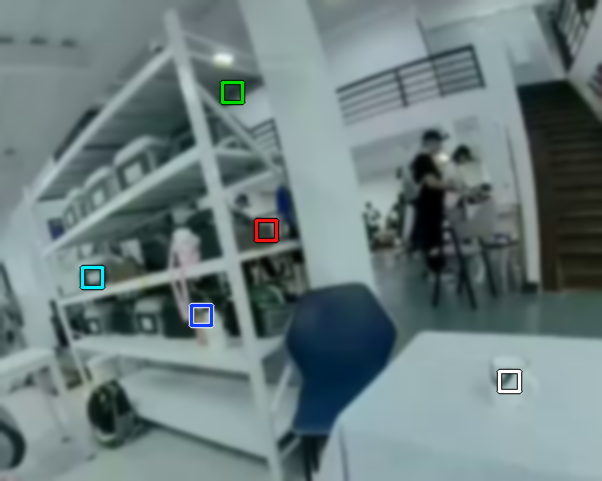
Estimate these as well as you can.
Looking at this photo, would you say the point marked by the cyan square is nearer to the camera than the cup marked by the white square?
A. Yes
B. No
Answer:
B
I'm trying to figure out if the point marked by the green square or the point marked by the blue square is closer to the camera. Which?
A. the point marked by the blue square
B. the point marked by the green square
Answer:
A
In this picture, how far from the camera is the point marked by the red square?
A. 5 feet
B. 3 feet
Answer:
A
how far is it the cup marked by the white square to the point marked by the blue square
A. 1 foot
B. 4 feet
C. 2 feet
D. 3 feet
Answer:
B
